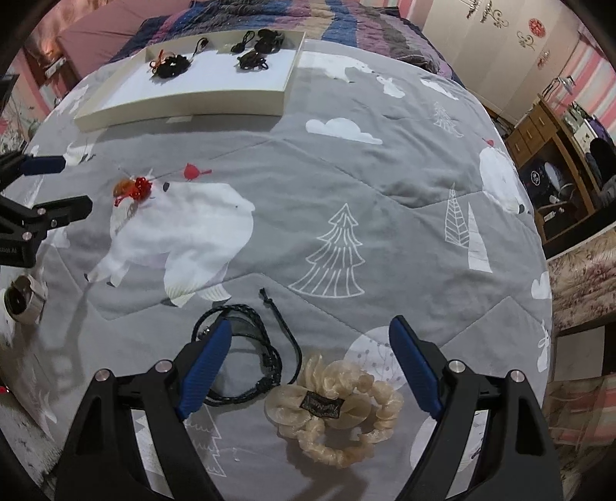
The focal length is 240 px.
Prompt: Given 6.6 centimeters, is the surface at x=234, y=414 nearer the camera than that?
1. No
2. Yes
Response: 1.

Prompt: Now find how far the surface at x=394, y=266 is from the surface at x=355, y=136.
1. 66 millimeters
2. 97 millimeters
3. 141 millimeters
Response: 3.

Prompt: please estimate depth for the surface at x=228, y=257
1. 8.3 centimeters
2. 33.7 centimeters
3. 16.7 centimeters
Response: 3.

